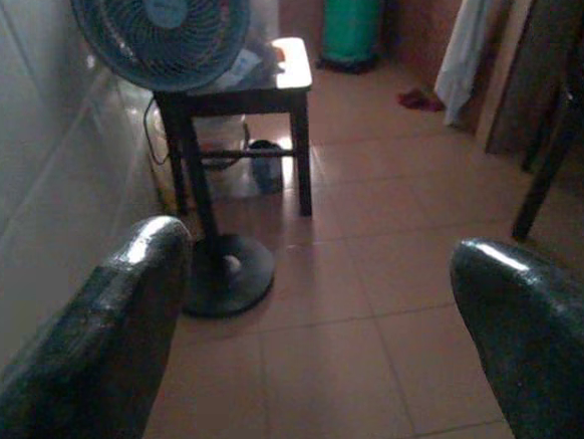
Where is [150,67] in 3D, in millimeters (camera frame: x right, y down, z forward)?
(-214, -228, 617)

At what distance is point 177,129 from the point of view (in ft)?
2.614

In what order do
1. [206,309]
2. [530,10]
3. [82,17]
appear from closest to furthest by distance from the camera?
[82,17], [206,309], [530,10]

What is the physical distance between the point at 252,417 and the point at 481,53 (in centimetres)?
131.9

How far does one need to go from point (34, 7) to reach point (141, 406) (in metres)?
0.726

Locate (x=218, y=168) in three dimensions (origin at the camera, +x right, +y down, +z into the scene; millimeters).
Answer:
(-203, -140, 1133)

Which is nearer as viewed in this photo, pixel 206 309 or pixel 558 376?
pixel 558 376

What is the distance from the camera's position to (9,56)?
53.1cm

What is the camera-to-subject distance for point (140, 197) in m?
1.013

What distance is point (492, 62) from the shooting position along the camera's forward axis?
4.409 feet

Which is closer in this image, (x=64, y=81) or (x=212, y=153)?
(x=64, y=81)

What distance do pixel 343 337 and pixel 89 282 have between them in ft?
2.908

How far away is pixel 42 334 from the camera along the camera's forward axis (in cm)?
6.1

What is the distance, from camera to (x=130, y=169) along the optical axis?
96.6 cm

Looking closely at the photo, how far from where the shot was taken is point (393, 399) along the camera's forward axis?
822 millimetres

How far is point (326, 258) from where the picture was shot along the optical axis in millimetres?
1068

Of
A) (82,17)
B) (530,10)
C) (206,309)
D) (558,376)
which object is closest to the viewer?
(558,376)

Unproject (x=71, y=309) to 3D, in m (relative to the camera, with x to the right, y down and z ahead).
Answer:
(-0.034, 0.014, 0.064)

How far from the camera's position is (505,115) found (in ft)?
4.386

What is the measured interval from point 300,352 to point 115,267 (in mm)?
861

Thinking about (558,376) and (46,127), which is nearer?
(558,376)

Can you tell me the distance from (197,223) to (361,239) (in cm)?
46.5

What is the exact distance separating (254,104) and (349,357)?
60.4 cm
